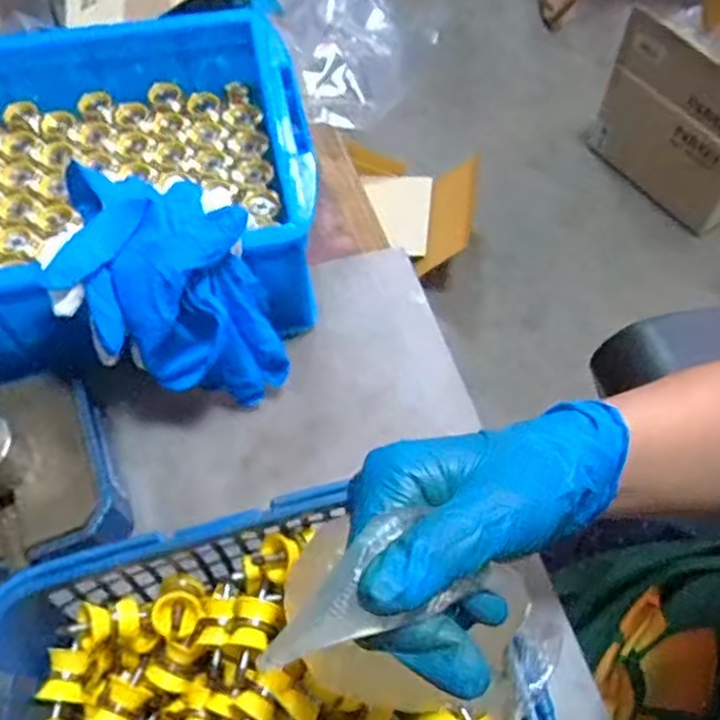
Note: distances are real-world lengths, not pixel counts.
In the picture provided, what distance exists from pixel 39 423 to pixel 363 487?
0.919 ft

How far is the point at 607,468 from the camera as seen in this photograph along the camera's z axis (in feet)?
0.914

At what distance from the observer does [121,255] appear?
0.409 meters

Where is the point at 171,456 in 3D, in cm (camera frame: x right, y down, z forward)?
(-12.9, 6.6, 47.7)

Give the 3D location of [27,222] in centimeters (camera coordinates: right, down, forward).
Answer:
(-23.2, -9.6, 50.2)

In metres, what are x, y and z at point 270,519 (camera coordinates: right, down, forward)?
(-0.044, 0.079, 0.339)

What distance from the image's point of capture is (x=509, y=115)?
1485 mm

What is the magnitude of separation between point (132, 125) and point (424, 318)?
0.271 meters

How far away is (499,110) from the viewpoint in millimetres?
1468

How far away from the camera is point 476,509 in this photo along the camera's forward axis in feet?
0.696

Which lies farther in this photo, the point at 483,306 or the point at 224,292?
the point at 483,306

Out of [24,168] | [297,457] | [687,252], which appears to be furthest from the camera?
[687,252]

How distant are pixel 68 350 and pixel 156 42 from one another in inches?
9.85

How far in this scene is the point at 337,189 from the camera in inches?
24.07

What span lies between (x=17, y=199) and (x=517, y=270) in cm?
92.3

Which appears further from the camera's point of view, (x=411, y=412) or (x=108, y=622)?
(x=411, y=412)

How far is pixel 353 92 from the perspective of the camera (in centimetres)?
68.6

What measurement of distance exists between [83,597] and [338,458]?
7.31 inches

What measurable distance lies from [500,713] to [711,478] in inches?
5.89

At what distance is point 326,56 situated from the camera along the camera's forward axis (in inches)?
27.90

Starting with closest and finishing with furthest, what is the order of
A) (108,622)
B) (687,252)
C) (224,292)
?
(108,622)
(224,292)
(687,252)

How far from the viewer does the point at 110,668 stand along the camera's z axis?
361mm
